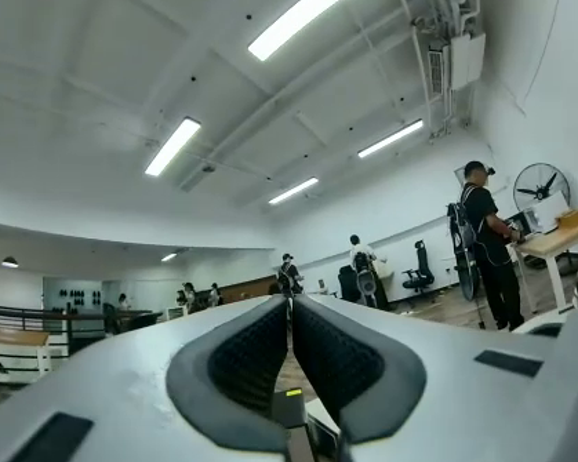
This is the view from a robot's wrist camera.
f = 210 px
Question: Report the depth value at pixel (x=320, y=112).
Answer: About 298 cm from the camera.

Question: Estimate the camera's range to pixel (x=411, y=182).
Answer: Looks like 398 cm.

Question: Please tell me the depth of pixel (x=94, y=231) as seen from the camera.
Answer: That's 254 cm.

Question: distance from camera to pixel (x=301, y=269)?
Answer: Its depth is about 564 cm.

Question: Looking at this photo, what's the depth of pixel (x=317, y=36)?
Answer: Somewhere near 177 cm.

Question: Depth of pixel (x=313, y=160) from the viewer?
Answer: Roughly 400 cm.

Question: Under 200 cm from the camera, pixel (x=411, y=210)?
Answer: No.

